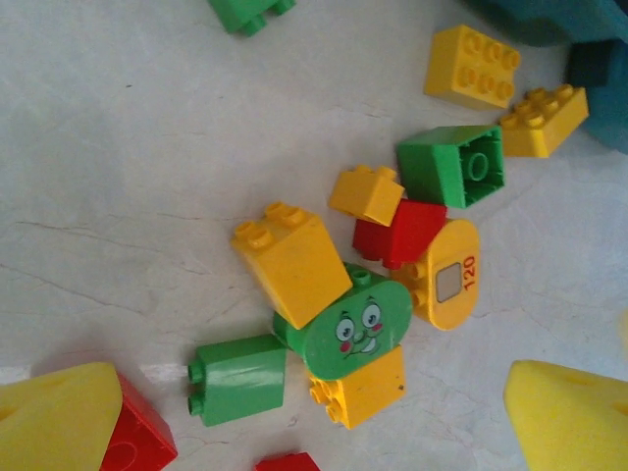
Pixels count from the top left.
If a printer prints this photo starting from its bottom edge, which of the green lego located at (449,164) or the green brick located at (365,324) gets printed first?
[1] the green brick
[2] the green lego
1
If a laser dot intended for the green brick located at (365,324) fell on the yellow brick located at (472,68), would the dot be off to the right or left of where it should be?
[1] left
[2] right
2
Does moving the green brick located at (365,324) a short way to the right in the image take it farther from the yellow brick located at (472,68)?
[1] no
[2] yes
1
